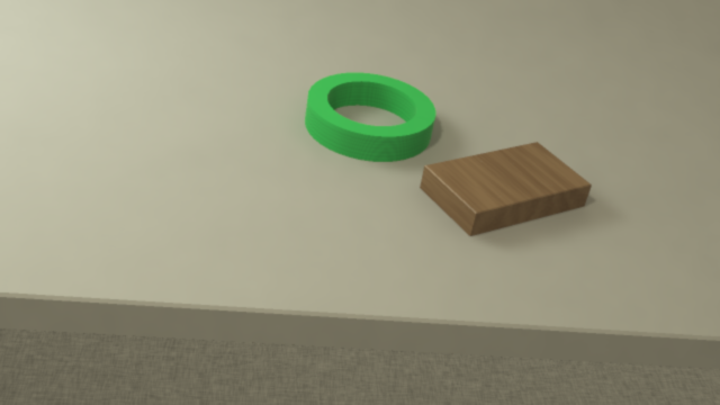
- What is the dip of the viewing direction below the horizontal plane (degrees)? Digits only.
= 34
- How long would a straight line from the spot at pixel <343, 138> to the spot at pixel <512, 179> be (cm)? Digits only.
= 13.7
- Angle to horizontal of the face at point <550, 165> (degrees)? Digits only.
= 0
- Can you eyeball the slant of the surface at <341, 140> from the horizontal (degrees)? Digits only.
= 90
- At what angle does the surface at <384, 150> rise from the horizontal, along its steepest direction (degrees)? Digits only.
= 90
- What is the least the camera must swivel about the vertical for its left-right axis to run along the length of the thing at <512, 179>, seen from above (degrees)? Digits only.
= 31
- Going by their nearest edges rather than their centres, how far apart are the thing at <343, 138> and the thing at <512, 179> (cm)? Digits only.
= 4.0
